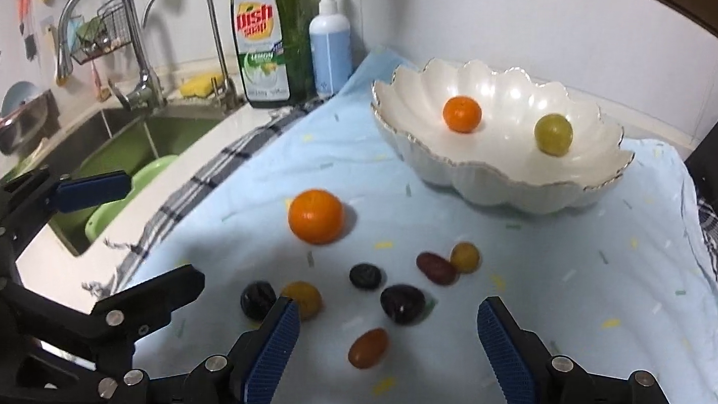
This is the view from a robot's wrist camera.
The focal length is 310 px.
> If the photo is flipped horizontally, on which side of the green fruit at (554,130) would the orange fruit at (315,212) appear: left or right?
right
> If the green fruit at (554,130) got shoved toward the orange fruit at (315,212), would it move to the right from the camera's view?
no
